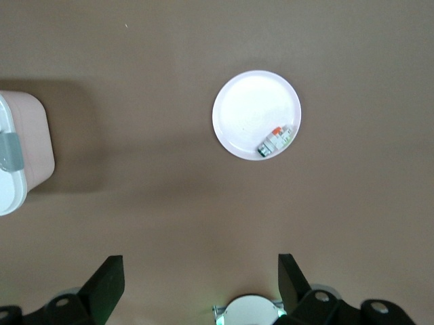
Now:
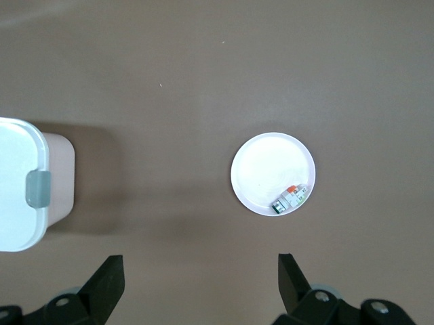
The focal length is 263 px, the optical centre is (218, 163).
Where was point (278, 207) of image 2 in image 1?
[263, 150]
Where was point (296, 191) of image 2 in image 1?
[281, 132]
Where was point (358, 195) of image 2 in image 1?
[345, 132]
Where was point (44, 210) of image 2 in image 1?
[20, 173]
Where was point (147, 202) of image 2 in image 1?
[130, 155]
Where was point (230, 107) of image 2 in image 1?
[206, 45]
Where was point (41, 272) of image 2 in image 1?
[37, 231]
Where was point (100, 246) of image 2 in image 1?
[90, 202]
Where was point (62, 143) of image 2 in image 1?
[27, 101]
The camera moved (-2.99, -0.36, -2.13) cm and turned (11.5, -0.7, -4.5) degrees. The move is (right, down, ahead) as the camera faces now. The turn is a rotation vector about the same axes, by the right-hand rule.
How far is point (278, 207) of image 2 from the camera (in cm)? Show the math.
Same point in image 1: (263, 150)
Lens distortion: small
With the camera's turn undone = (263, 150) rotated by (-11.5, 0.7, 4.5) degrees = (266, 207)
Disparity in x = 266 - 278 = -12 px
Pixels from centre = 266 - 218 = 48 px
Depth = (focal length * move right - pixels from centre * move ahead) / disparity = (263 * (-2.99) - 48 * (-2.13)) / (-12) = (-786.37 - (-102.24)) / (-12) = -684.13 / (-12) = 57.0 cm
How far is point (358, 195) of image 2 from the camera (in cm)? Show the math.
Same point in image 1: (345, 132)
Lens distortion: small
With the camera's turn undone = (345, 132) rotated by (-11.5, 0.7, 4.5) degrees = (349, 195)
Disparity in x = 349 - 358 = -9 px, too small to triangulate
Estimated depth ~ 59.6 cm
